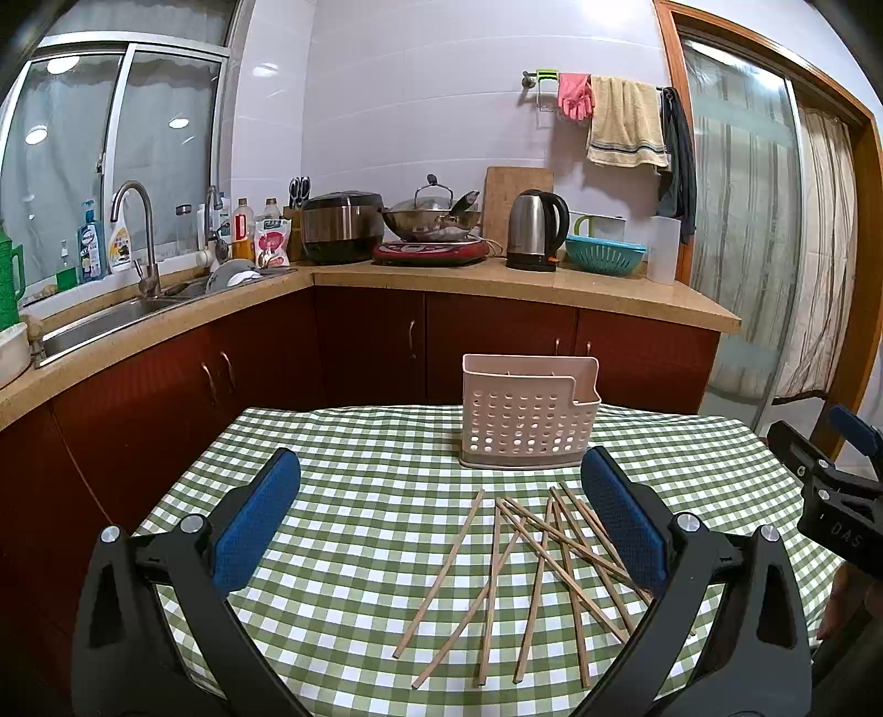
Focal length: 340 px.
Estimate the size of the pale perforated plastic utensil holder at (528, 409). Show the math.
Real size ~ 15.7 cm
Opposite edges: (529, 469), (532, 356)
Size in the image = sqrt((532 - 529)**2 + (469 - 356)**2) = 113 px
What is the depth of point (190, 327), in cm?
55.3
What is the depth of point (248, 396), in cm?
74.6
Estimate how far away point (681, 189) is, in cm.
85.1
